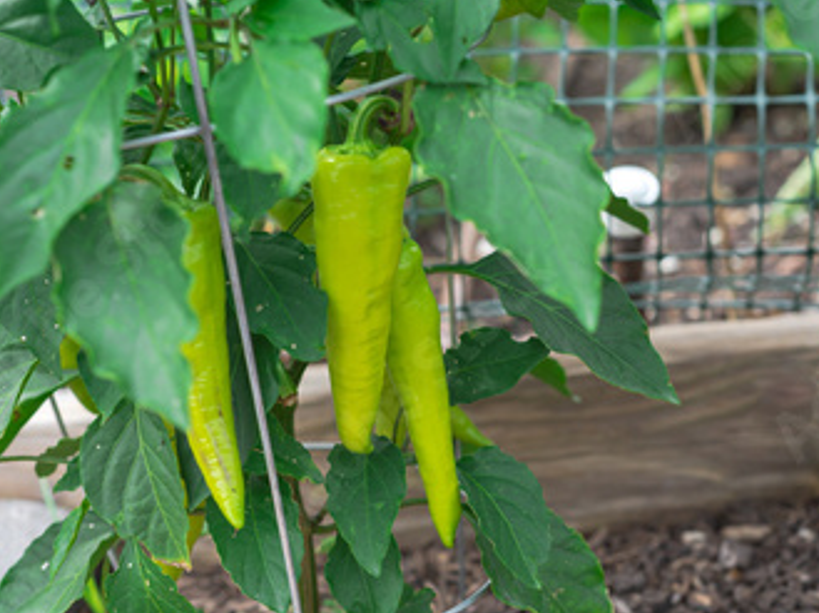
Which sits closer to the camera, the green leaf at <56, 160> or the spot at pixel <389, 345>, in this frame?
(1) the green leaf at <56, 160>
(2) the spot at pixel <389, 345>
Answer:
1
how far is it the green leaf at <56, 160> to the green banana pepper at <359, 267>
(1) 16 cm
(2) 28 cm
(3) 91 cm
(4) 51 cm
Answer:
1
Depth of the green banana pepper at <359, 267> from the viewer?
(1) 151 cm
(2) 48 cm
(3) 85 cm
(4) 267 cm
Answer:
3
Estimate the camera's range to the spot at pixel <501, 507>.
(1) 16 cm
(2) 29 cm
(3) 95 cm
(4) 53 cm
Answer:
3
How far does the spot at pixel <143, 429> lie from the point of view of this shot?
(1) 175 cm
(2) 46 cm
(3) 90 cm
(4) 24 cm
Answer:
3
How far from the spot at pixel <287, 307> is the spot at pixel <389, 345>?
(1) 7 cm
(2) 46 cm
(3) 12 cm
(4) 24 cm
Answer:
1
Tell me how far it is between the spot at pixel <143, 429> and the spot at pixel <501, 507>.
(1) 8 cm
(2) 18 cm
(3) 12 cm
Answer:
2
